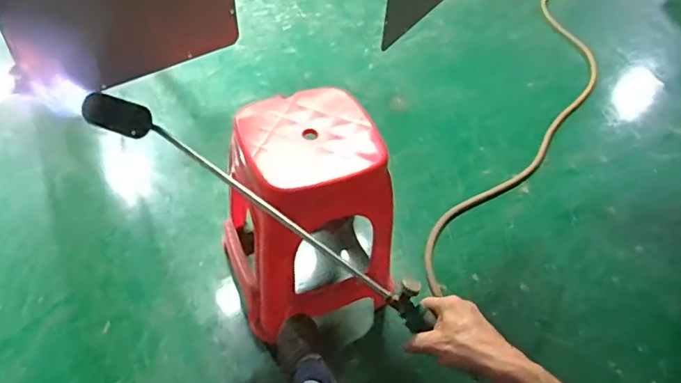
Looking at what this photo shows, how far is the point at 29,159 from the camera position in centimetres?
157.8

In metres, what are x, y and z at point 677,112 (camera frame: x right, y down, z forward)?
(1.157, -0.271, 1.814)

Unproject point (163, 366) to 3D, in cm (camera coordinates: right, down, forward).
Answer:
(-38.2, 37.9, 114.5)

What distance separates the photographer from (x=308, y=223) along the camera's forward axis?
3.500 ft

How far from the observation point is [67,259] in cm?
132.2

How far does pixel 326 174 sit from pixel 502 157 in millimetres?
851

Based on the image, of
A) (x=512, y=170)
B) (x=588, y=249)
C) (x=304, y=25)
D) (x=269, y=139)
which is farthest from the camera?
(x=304, y=25)

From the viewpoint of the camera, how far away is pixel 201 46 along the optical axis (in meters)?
0.979

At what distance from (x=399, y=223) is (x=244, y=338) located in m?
0.548

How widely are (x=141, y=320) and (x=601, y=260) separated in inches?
45.36

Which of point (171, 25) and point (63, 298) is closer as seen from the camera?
point (171, 25)

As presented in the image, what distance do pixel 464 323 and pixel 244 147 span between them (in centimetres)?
59.2

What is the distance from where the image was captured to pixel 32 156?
158.6 cm

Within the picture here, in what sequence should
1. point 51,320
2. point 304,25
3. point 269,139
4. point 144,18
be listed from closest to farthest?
point 144,18 → point 269,139 → point 51,320 → point 304,25

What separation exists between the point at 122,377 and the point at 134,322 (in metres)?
0.132

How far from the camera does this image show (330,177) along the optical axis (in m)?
0.996

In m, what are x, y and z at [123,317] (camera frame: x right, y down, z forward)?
(-0.498, 0.288, 1.213)

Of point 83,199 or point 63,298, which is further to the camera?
point 83,199

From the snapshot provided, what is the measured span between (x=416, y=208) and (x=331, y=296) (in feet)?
1.650

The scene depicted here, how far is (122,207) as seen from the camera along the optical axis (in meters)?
1.501

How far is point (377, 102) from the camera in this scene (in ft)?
6.214

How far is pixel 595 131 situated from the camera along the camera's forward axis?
168.2 centimetres
